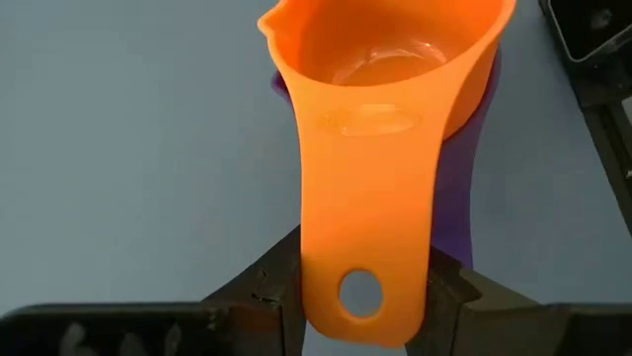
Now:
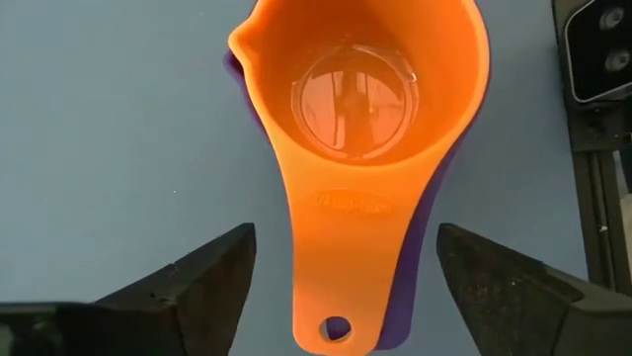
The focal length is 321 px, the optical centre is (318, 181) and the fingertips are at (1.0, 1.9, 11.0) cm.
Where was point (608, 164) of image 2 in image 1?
[620, 114]
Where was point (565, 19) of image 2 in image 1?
out of view
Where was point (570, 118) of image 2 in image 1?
[572, 79]
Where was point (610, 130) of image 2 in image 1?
[613, 81]
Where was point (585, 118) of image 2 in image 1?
[586, 76]
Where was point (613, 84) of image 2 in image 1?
[603, 39]
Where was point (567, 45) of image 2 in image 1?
[553, 15]
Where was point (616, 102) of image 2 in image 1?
[611, 55]
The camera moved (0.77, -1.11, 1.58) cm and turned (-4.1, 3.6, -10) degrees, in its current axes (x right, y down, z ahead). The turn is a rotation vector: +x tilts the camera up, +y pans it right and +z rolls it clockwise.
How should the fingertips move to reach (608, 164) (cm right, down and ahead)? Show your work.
Match in image 1: (620, 114)
Lens distortion: small
Without the rotation = (620, 114) rotated by (4.1, -3.6, 10) degrees = (596, 144)
Parallax in y = 144 - 164 = -20 px
Pixels from centre = 144 - 181 = -37 px
Depth = (focal length · move down - pixels from centre · move ahead) / parallax = (321 · (-1.11) - (-37) · 1.58) / (-20) = (-356.31 - (-58.46)) / (-20) = -297.85 / (-20) = 14.9 cm
Right of the camera ≈ 13.7 cm
Down from the camera ≈ -0.8 cm
From the fingertips = (right, down, depth) - fingertips = (13.7, -0.8, 14.9) - (1.0, 1.9, 11.0) = (12.7, -2.7, 3.9) cm
If I closed now, would that point be between the fingertips? no
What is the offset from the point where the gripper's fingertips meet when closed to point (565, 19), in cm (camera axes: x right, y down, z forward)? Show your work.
Match in image 1: out of view, so can't triangulate
Depth ≈ 14.6 cm
Right of the camera ≈ 11.4 cm
Down from the camera ≈ -7.5 cm
From the fingertips = (right, down, depth) - fingertips = (11.4, -7.5, 14.6) - (1.0, 1.9, 11.0) = (10.4, -9.4, 3.6) cm
If I closed now, would that point be between the fingertips? no
